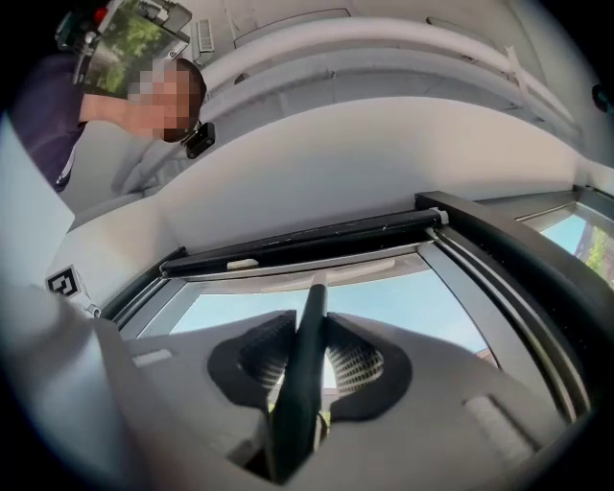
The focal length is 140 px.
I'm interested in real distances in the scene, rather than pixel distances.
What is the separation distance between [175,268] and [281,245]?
36.5cm

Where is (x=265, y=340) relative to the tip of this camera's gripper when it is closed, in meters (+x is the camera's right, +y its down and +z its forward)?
(-0.016, -0.001, -0.039)

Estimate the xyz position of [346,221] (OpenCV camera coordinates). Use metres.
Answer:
(0.094, -0.055, 0.357)

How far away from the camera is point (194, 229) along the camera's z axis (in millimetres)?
429

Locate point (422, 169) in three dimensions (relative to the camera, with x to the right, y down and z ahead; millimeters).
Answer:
(268, -175, 273)

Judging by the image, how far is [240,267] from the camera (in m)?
0.283

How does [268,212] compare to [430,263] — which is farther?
[268,212]

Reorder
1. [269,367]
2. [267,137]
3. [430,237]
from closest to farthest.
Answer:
[269,367], [430,237], [267,137]

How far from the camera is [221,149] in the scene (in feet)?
1.006

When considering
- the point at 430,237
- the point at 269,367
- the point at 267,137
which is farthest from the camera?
the point at 267,137

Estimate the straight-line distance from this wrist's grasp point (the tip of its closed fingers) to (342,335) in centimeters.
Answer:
3.8

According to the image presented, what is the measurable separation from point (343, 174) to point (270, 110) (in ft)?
0.742

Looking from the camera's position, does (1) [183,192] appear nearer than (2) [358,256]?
No

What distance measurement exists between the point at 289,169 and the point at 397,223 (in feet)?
0.844

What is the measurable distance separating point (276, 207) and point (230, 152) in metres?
0.187

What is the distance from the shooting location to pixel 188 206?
1.284 ft

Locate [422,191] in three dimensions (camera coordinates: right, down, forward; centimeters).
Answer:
(27.9, -12.7, 29.6)

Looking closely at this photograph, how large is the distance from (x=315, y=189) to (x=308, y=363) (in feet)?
1.070

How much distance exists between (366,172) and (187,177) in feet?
1.647

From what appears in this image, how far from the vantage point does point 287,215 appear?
369 millimetres

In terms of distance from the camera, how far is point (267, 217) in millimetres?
378

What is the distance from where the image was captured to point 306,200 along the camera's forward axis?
0.347 m

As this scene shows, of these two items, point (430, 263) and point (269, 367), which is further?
point (430, 263)

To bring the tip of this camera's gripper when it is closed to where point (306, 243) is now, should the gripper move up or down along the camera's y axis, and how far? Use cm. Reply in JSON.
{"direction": "up", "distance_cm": 5.3}

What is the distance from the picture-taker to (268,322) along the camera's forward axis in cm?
8.1

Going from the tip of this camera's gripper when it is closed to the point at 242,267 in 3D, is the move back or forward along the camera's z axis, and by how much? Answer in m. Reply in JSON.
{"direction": "forward", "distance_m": 0.176}

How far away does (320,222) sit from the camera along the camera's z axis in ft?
1.206
